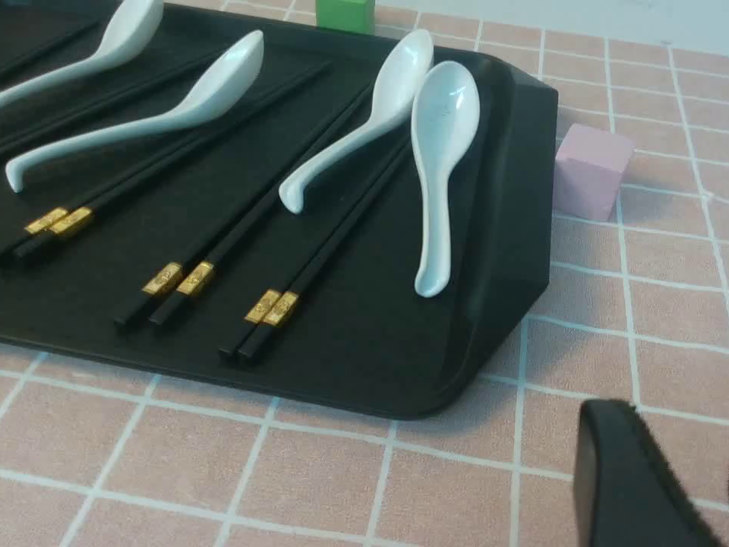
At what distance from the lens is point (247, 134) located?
0.440 metres

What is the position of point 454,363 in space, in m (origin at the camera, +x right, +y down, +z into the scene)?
(0.039, 0.039, 0.293)

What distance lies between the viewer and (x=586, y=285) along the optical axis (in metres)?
0.354

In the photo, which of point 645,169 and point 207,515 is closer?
point 207,515

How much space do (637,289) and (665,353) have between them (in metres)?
0.044

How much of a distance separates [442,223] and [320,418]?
0.122m

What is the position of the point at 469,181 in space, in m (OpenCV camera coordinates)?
(0.062, -0.055, 0.407)

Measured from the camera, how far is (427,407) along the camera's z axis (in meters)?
0.272

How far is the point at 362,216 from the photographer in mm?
381

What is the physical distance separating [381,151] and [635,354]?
0.196m

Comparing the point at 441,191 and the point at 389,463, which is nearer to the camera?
the point at 389,463

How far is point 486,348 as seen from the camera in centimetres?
28.5

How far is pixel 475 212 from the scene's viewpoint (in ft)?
1.230

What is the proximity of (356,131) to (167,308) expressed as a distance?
16.1 cm

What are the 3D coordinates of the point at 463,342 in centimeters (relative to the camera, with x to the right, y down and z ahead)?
(4.3, 3.0, 29.9)

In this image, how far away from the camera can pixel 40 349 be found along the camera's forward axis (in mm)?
300

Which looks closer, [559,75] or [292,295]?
[292,295]

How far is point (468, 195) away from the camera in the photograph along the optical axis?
396mm

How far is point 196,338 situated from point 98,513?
0.085m

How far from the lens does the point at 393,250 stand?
0.361 metres

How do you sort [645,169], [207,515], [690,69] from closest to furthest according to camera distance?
1. [207,515]
2. [645,169]
3. [690,69]

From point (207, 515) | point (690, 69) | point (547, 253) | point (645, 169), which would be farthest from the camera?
point (690, 69)

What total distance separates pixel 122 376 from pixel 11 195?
0.150m
